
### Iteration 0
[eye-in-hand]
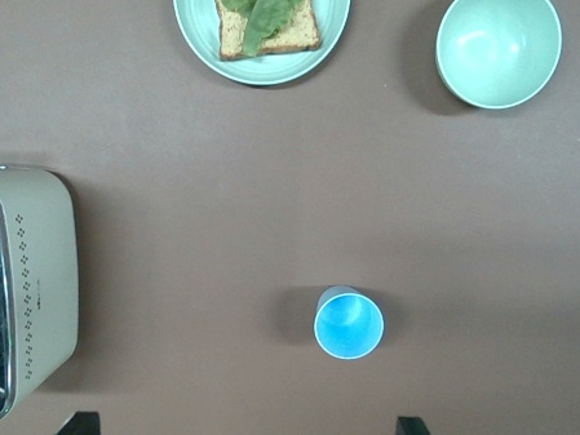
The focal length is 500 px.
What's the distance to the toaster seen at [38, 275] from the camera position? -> 0.501 m
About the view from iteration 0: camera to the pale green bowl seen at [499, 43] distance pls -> 0.598 m
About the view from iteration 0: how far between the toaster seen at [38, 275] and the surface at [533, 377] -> 0.620 m

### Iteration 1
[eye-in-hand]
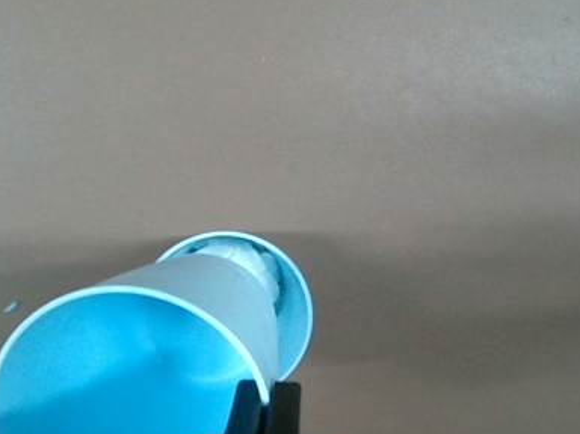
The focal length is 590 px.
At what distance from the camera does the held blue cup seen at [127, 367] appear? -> 0.214 m
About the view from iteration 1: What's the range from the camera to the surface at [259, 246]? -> 0.334 m
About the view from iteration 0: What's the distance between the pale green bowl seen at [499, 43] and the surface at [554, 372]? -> 0.425 m
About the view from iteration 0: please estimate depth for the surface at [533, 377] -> 0.652 m
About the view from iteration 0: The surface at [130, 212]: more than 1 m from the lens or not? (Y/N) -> N
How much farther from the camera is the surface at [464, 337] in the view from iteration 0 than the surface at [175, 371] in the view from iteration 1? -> 0.416 m
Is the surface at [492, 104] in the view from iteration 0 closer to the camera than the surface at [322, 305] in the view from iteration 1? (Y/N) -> N
